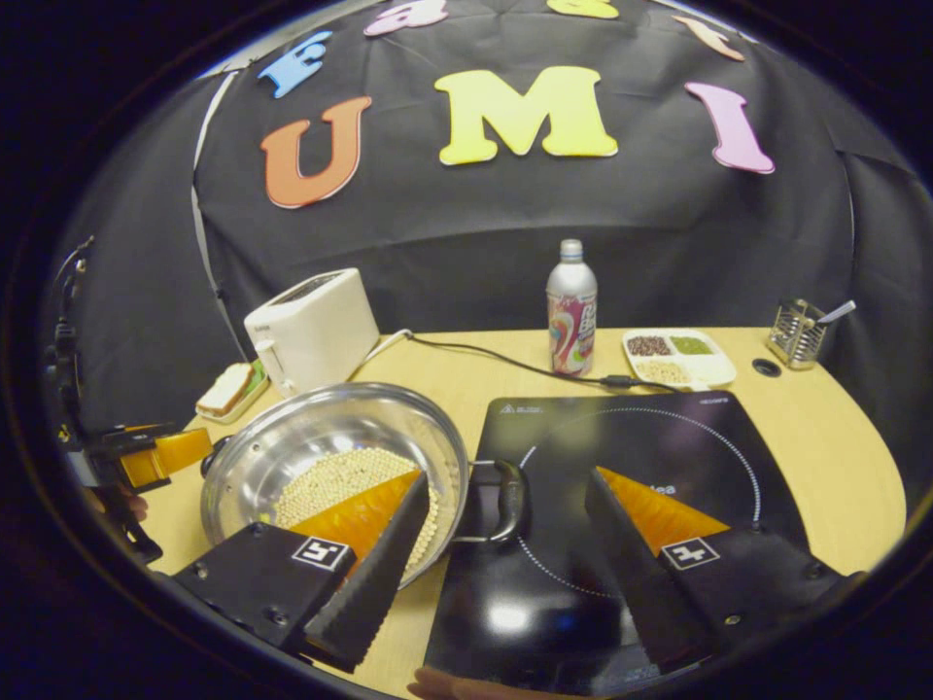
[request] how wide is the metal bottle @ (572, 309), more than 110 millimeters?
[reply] no
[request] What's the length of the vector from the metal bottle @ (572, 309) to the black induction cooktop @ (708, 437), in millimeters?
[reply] approx. 232 millimeters
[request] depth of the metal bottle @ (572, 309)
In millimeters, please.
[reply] approx. 380 millimeters
